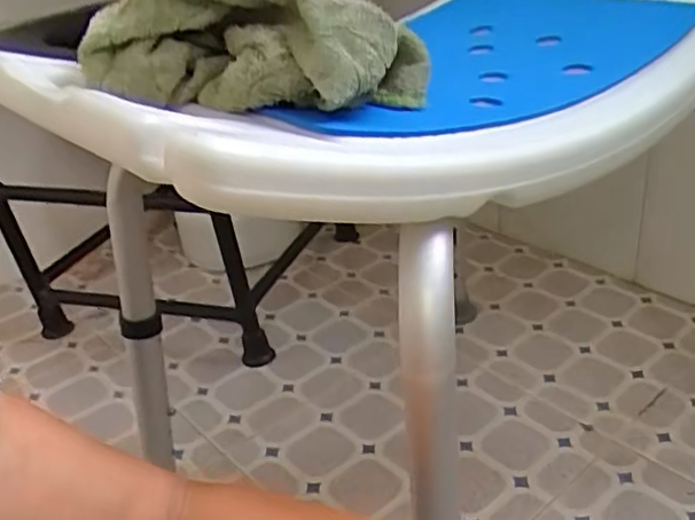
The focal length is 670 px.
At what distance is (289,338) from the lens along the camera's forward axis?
928 mm

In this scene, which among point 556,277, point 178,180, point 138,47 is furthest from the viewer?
point 556,277

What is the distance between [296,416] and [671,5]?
0.561 m

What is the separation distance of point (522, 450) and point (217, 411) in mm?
367

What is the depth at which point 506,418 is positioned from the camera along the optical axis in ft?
2.384

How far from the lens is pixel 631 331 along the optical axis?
848 mm

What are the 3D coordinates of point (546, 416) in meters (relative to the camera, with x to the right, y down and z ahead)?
(0.224, 0.176, 0.720)

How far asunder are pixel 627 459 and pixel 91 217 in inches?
34.10

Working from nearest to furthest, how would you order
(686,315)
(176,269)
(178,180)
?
(178,180) → (686,315) → (176,269)

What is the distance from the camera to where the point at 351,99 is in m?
0.312

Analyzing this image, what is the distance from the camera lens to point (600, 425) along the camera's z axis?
690 millimetres

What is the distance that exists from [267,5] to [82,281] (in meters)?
0.975

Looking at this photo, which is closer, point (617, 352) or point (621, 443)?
point (621, 443)

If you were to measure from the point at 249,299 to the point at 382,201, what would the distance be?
1.951 ft

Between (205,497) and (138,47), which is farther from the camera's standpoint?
(138,47)

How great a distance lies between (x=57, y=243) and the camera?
1.156 m

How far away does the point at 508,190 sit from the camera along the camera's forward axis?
1.058 ft

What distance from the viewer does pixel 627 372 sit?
2.547 ft

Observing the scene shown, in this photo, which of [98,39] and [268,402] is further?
[268,402]

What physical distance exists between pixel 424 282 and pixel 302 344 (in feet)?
2.036

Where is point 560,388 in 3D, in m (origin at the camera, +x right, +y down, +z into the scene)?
(0.252, 0.153, 0.759)

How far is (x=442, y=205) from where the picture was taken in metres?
0.301

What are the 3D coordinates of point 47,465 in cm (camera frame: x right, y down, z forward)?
(-9.9, 6.9, 22.9)
